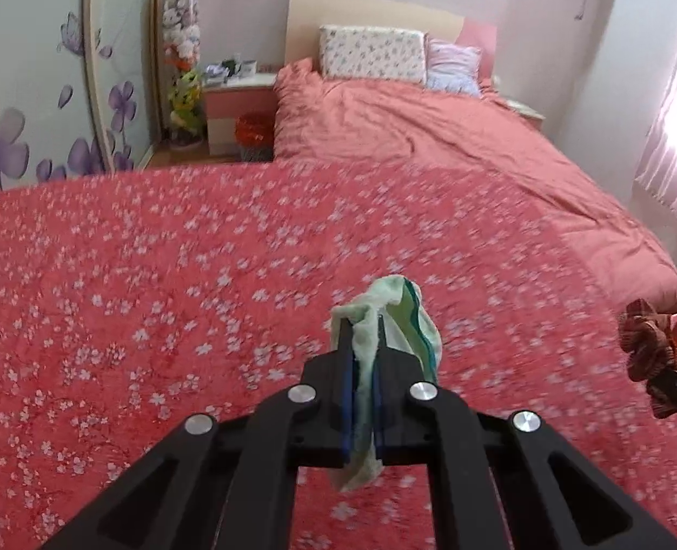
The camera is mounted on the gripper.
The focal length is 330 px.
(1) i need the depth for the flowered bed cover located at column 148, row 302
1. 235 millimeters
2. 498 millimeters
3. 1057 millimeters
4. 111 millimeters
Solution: 1
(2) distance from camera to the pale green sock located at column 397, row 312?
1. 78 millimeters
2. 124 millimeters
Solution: 2
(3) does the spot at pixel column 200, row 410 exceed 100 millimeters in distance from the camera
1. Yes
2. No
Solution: 1
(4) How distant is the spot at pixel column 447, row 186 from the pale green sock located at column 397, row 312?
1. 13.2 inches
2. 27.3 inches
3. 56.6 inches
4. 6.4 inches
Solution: 1
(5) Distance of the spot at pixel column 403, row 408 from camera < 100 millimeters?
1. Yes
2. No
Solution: 1
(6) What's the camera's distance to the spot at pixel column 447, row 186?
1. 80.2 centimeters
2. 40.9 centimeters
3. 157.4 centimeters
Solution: 2
